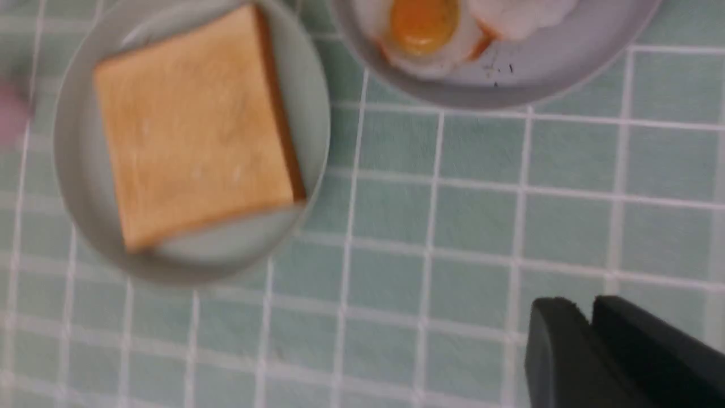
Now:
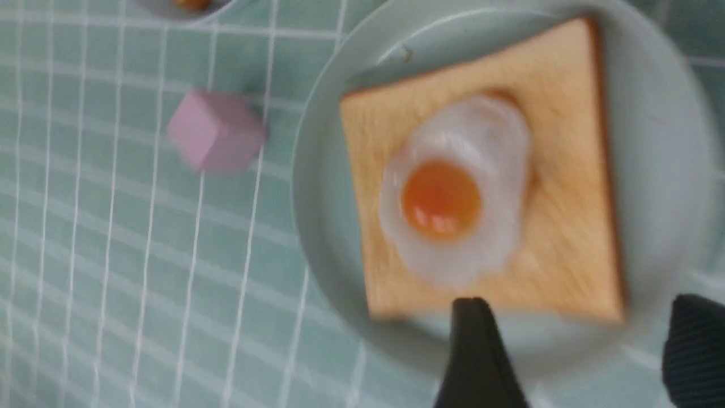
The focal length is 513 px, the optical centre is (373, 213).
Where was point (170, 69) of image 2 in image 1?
out of view
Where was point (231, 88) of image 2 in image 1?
[0, 76]
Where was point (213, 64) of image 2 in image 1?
out of view
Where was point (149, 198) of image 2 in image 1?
out of view
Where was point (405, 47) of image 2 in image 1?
[145, 33]
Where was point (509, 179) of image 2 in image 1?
[217, 114]
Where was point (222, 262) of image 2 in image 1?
out of view
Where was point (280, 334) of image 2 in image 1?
[49, 292]
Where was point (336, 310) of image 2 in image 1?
[96, 249]
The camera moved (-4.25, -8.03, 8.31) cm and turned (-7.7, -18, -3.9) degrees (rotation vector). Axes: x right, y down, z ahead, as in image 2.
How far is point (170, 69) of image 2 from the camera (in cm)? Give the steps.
Same point in image 1: out of view, so can't triangulate
Depth ≈ 33.0 cm
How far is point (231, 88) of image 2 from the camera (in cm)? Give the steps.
Same point in image 1: (0, 76)
Lens distortion: small
With the camera's turn undone = (0, 76) rotated by (7.7, 18, 3.9) degrees = (206, 8)
Shift in y = 8 − 88 = -80 px
Pixels from centre = 8 − 213 = -205 px
Depth = (focal length × move down − pixels from centre × move ahead) / shift = (513 × (-8.03) − (-205) × 8.31) / (-80) = (-4119.39 − (-1703.55)) / (-80) = -2415.84 / (-80) = 30.2 cm
